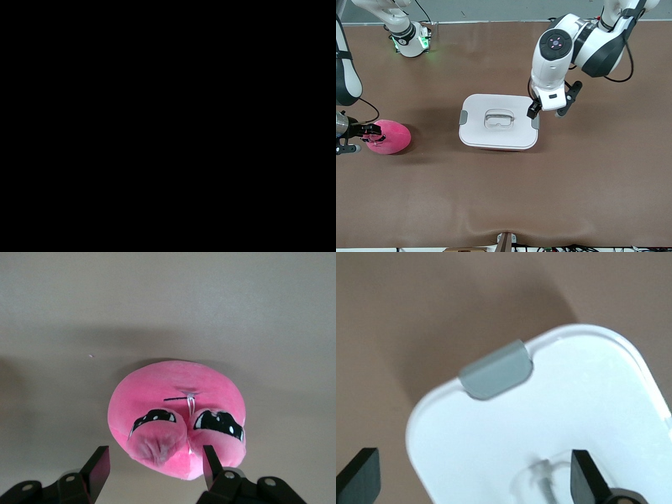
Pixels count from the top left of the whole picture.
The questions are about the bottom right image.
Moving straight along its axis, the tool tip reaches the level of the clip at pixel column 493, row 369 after 11.9 cm.
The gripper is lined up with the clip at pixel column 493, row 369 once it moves 0.8 cm to the right and 3.0 cm up.
